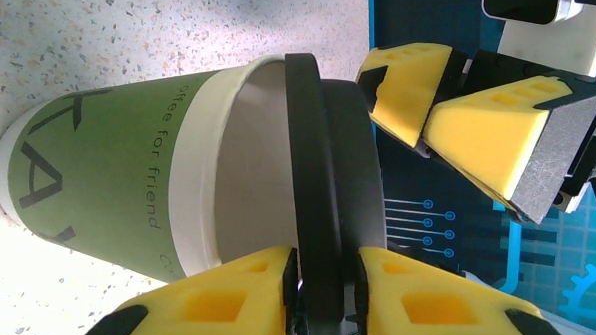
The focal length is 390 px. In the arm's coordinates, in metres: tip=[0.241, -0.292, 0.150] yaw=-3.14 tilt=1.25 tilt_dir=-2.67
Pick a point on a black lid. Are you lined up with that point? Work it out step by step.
Black lid: pixel (320, 184)
Going straight down, the gripper lands at: (116, 233)
Offset right in the picture ~ -0.008 m, after correcting for the viewing angle (in raw pixels, the point is right of the landing spot)
Offset up in the picture ~ 0.021 m
Picture right, in the arm's axes = (cos(yaw), sin(yaw)) = (cos(-3.14), sin(-3.14)) = (-1.000, -0.002)
Picture up, in the arm's axes = (-sin(yaw), cos(yaw)) = (0.002, -1.000)
Move = offset right * picture right + offset up * picture up = -0.008 * (-1.000, -0.002) + 0.021 * (0.002, -1.000) = (0.008, -0.021) m
Goal = tip + move = (0.241, -0.292) + (0.008, -0.021) = (0.249, -0.313) m
Distance to move = sqrt(0.008**2 + (-0.021)**2) = 0.022 m
Lined up (within 0.02 m)? 0.022 >= 0.02, so no
